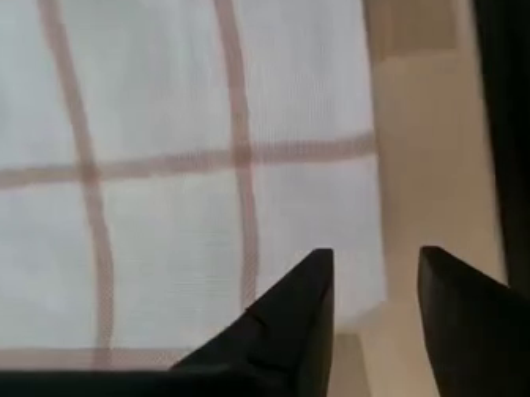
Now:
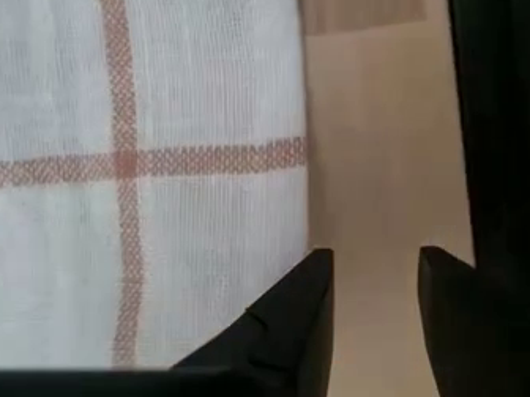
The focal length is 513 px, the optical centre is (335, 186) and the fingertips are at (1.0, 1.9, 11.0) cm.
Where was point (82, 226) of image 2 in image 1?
[210, 205]
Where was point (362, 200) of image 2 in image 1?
[416, 186]
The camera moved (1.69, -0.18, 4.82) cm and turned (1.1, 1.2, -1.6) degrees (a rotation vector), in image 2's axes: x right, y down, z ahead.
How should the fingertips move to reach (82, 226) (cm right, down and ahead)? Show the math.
Same point in image 1: (210, 205)
Lens distortion: small
With the camera's turn undone = (210, 205) rotated by (-1.1, -1.2, 1.6) degrees = (198, 211)
Disparity in x = 198 - 82 = 116 px
Pixels from centre = 198 - 335 = -137 px
Depth = (focal length * move right - pixels from centre * move ahead) / disparity = (513 * 1.69 - (-137) * 4.82) / 116 = (866.97 - (-660.34)) / 116 = 1527.31 / 116 = 13.2 cm
Right of the camera = (x - centre x) * depth / focal length = (82 - 335) * 13.2 / 513 = -6.5 cm
Down from the camera = (y - centre y) * depth / focal length = (226 - 186) * 13.2 / 513 = 1.0 cm
From the fingertips = (right, down, depth) - fingertips = (-6.5, 1.0, 13.2) - (1.0, 1.9, 11.0) = (-7.5, -0.9, 2.2) cm
Would closing now pinch that exact spot? no
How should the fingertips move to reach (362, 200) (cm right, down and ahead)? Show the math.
Same point in image 1: (416, 186)
Lens distortion: small
With the camera's turn undone = (416, 186) rotated by (-1.1, -1.2, 1.6) degrees = (405, 198)
Disparity in x = 405 - 362 = 43 px
Pixels from centre = 405 - 335 = 70 px
Depth = (focal length * move right - pixels from centre * move ahead) / disparity = (513 * 1.69 - 70 * 4.82) / 43 = (866.97 - 337.4) / 43 = 529.57 / 43 = 12.3 cm
Right of the camera = (x - centre x) * depth / focal length = (362 - 335) * 12.3 / 513 = 0.6 cm
Down from the camera = (y - centre y) * depth / focal length = (200 - 186) * 12.3 / 513 = 0.3 cm
From the fingertips = (right, down, depth) - fingertips = (0.6, 0.3, 12.3) - (1.0, 1.9, 11.0) = (-0.4, -1.6, 1.3) cm
Would closing now pinch that exact spot? no
